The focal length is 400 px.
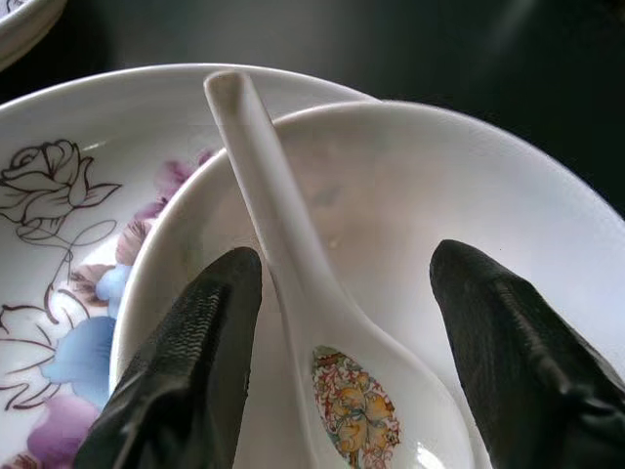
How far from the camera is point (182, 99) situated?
0.14 m

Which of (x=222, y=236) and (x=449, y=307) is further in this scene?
(x=222, y=236)

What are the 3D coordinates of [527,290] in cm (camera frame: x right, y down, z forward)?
(4.0, 1.1, 7.2)

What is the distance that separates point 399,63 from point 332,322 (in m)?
0.17

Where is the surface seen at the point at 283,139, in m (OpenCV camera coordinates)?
(-0.008, -0.027, 0.118)

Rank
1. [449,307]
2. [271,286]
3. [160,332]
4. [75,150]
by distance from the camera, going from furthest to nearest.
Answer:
[75,150], [271,286], [449,307], [160,332]

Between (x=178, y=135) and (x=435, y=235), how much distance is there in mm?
99

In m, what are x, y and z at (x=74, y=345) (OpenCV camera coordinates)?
(-0.071, 0.035, 0.117)

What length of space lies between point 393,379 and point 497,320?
5.9 cm

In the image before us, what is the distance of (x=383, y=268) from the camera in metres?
0.13

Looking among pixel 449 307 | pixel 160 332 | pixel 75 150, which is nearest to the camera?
pixel 160 332

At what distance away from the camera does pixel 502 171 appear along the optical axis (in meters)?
0.13

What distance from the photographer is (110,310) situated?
123mm

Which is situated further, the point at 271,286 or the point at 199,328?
the point at 271,286

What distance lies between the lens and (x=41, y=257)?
12.5 centimetres

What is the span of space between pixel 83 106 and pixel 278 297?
0.300 feet

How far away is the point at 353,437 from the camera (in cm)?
11.4

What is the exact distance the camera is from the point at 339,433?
0.11 m

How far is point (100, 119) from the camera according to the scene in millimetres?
134

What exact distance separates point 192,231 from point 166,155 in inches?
1.71

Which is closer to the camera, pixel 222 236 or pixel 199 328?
pixel 199 328

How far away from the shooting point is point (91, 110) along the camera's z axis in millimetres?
132

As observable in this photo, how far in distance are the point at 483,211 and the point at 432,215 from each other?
1.7 cm
